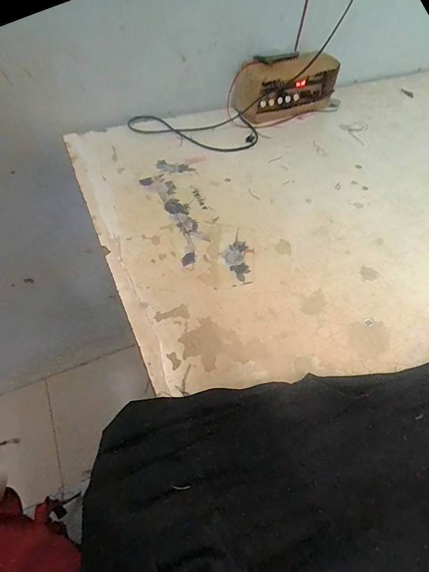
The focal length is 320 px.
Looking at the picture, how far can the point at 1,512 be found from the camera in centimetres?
27.7

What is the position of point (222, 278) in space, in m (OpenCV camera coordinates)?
(0.009, -0.009, 0.380)

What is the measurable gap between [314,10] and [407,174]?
332mm

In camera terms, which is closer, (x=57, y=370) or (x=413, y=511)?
(x=413, y=511)

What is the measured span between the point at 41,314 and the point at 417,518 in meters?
0.859

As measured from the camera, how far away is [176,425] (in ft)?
0.851

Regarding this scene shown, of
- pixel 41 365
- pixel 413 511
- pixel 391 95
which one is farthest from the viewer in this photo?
pixel 41 365

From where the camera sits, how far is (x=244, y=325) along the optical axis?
1.123 ft

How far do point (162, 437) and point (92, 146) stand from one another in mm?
455

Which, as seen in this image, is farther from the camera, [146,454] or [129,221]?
[129,221]

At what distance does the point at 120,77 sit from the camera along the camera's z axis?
53.3 centimetres

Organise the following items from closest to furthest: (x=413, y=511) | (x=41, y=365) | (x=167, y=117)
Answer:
(x=413, y=511)
(x=167, y=117)
(x=41, y=365)

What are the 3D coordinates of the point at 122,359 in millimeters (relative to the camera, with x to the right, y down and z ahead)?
(-314, 251, 1105)

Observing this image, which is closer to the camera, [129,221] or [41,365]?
[129,221]

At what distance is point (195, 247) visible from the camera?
0.405 m

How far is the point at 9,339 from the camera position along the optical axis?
84.4cm

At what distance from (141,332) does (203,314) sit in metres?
0.068

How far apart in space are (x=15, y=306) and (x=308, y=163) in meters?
0.720

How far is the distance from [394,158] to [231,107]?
0.296m

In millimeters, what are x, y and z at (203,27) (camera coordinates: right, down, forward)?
(-17, -399, 498)

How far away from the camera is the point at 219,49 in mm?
541

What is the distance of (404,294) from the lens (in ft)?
1.222

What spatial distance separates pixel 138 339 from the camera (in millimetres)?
326
